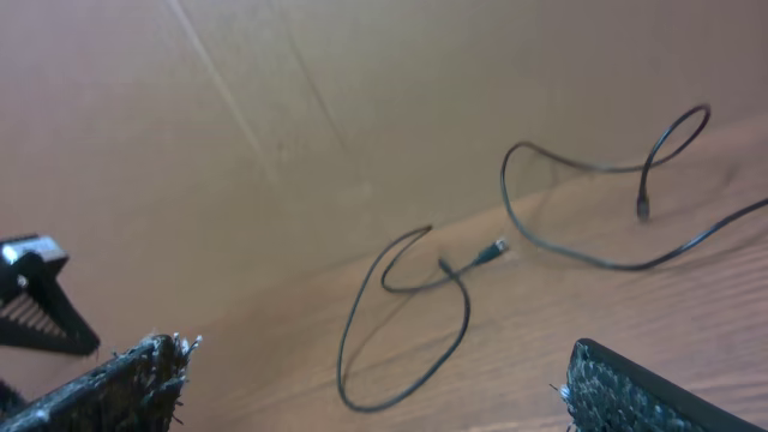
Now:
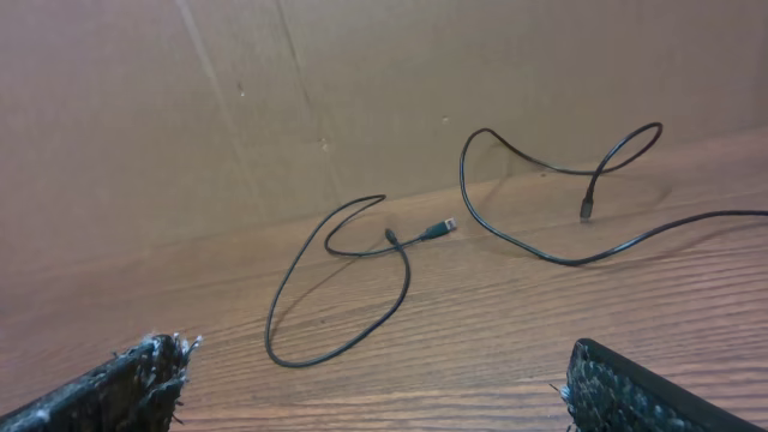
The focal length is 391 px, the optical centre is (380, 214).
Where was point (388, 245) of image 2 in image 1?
[443, 275]
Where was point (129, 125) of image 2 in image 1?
[189, 199]
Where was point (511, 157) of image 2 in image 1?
[554, 166]
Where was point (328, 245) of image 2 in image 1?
[384, 283]
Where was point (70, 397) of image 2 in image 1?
on the gripper
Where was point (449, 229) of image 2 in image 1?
[501, 250]
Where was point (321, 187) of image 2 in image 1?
[369, 227]
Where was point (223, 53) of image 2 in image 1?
[262, 120]
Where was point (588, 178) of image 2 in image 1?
[638, 174]
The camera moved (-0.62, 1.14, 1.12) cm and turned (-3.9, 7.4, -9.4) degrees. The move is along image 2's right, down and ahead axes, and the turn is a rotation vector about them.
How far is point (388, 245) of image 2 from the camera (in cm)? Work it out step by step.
In image 1: (443, 275)
Lens distortion: small
Without the rotation = (443, 275) rotated by (3.9, -7.4, 9.4) degrees = (383, 253)
Parallax in y = 253 - 245 = 8 px, too small to triangulate
Estimated depth ≈ 51.4 cm
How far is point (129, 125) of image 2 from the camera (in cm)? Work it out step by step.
In image 1: (189, 199)
Lens distortion: small
Without the rotation = (189, 199) rotated by (3.9, -7.4, 9.4) degrees = (128, 132)
Parallax in y = 132 - 125 = 7 px, too small to triangulate
Estimated depth ≈ 63.4 cm
